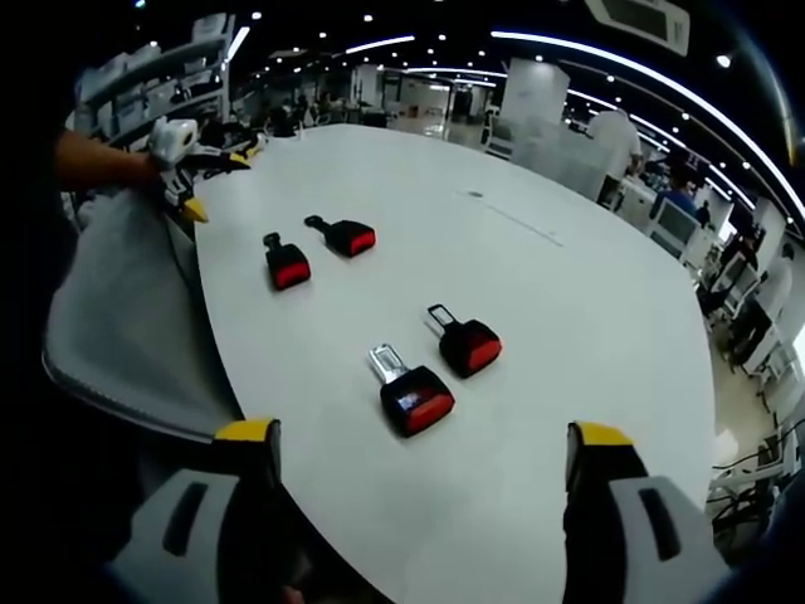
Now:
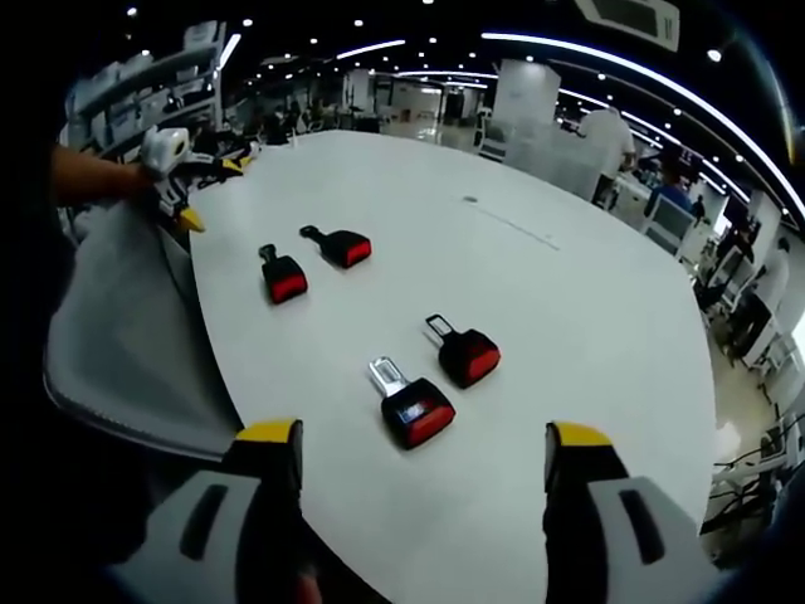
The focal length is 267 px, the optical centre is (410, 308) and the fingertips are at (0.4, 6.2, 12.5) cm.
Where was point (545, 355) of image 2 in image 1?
[548, 348]
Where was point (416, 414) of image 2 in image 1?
[415, 402]
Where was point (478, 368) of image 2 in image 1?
[479, 358]
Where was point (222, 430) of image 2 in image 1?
[221, 416]
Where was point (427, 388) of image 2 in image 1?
[426, 376]
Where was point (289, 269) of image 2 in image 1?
[293, 257]
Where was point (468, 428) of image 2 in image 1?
[468, 418]
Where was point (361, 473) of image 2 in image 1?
[358, 461]
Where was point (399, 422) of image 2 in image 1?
[398, 409]
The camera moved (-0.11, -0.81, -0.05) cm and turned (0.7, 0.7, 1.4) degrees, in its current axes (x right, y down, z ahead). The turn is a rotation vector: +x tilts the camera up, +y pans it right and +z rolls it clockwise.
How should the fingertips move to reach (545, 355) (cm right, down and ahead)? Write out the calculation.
In image 1: (548, 348)
Lens distortion: small
Without the rotation = (548, 348) rotated by (-0.7, -0.7, -1.4) degrees = (545, 348)
Disparity in y = 348 - 355 = -7 px, too small to triangulate
Depth by eye ~ 28.1 cm
Right of the camera ~ 15.8 cm
Down from the camera ~ 5.5 cm
From the fingertips = (right, down, depth) - fingertips = (15.8, 5.5, 28.1) - (0.4, 6.2, 12.5) = (15.4, -0.7, 15.6) cm
If I closed now, would that point be between the fingertips? no
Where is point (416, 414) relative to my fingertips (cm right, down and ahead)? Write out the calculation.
In image 1: (415, 402)
Lens distortion: small
Without the rotation = (415, 402) rotated by (-0.7, -0.7, -1.4) degrees = (414, 406)
Disparity in y = 406 - 414 = -8 px, too small to triangulate
Depth by eye ~ 19.6 cm
Right of the camera ~ 0.4 cm
Down from the camera ~ 8.2 cm
From the fingertips = (right, down, depth) - fingertips = (0.4, 8.2, 19.6) - (0.4, 6.2, 12.5) = (0.0, 2.0, 7.1) cm
If I closed now, would that point be between the fingertips? no
